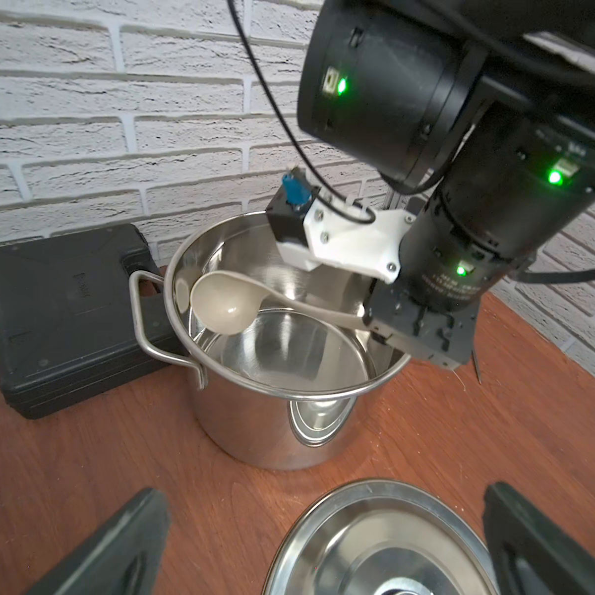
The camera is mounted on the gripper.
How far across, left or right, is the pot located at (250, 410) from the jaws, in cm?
6.8 to the left

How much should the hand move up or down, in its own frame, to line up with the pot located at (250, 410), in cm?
12.2 down

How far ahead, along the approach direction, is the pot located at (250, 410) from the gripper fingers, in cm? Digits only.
16.3

